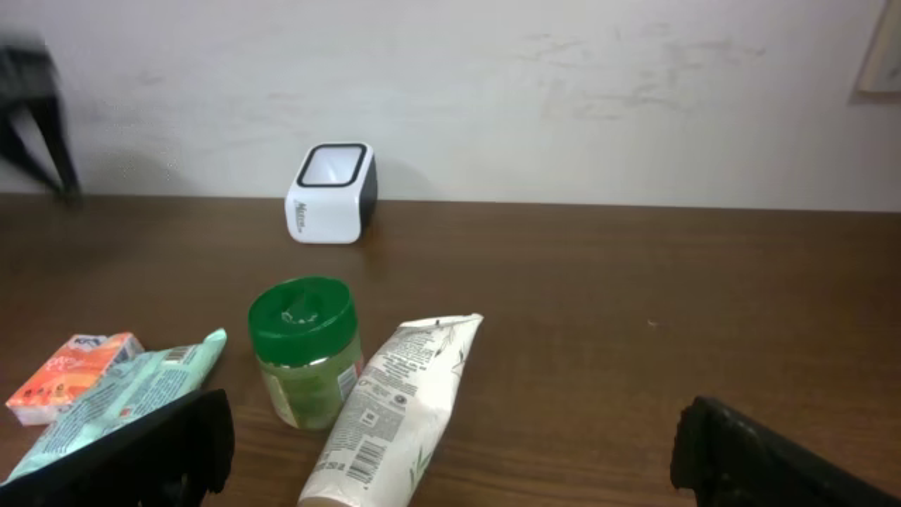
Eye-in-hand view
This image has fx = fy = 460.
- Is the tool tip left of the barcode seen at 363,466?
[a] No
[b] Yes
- a
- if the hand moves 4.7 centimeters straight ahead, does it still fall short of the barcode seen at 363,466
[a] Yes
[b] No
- a
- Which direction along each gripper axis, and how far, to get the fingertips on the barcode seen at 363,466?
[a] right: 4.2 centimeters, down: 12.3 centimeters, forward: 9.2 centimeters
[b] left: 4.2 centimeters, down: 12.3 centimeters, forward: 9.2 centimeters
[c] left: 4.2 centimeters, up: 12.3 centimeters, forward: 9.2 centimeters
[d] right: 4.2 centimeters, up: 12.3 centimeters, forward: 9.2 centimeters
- b
